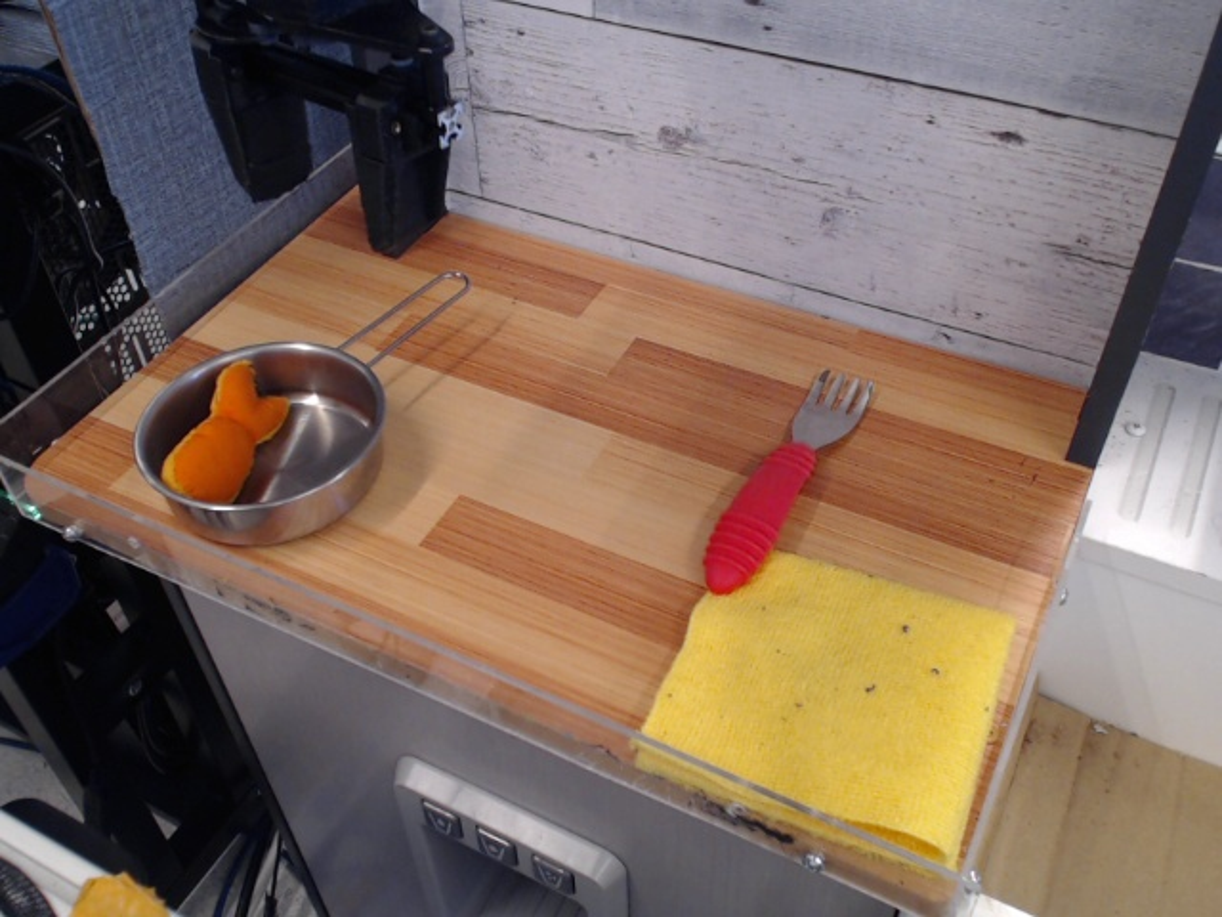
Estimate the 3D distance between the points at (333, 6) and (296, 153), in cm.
7.2
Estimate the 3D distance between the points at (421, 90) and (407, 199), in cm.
4.0
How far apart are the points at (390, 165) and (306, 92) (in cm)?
4.2
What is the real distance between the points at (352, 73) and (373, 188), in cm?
3.4
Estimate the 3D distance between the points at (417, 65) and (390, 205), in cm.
3.9
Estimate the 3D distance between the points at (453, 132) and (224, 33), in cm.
8.3
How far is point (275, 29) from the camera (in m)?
0.319
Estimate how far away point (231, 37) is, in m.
0.346
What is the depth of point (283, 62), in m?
0.340
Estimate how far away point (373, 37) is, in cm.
30.8
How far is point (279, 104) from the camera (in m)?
0.367
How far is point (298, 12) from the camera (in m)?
0.313
